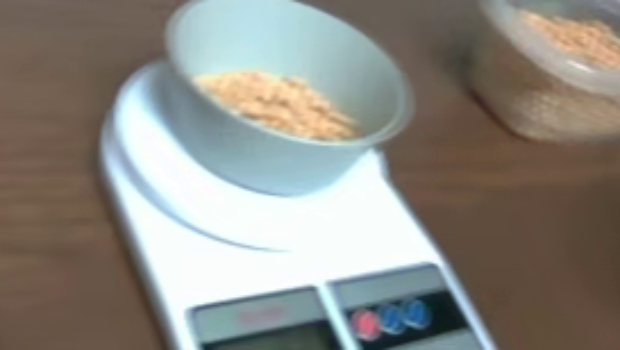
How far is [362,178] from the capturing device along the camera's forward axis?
392 mm

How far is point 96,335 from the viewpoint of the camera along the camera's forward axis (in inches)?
12.19

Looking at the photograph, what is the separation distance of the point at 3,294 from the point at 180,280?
77 millimetres

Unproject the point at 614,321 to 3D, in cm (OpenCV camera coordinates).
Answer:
(17.2, 8.4, 44.0)

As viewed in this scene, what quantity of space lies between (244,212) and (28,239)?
0.102 m

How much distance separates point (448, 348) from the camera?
1.161 feet

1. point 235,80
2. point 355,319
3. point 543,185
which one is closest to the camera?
point 355,319

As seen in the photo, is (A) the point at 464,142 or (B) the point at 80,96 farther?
(A) the point at 464,142

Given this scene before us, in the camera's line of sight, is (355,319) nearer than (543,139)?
Yes

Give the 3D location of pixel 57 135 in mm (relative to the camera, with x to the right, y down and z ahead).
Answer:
(-138, -22, 390)

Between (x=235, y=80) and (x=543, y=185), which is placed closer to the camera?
(x=235, y=80)

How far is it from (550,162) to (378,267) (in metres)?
0.228

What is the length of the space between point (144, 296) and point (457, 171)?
0.797 feet

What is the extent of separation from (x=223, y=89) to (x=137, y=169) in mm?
69

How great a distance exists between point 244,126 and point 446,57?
1.090 ft

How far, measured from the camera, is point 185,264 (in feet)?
1.068

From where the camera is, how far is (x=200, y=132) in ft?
1.096

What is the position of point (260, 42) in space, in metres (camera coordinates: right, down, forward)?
(-0.029, -0.073, 0.408)

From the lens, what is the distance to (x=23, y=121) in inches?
15.28

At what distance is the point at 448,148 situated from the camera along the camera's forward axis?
51.3 cm

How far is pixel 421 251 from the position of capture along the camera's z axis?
389mm

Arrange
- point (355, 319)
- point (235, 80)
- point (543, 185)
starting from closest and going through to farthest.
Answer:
point (355, 319)
point (235, 80)
point (543, 185)

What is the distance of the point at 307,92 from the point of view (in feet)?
1.352
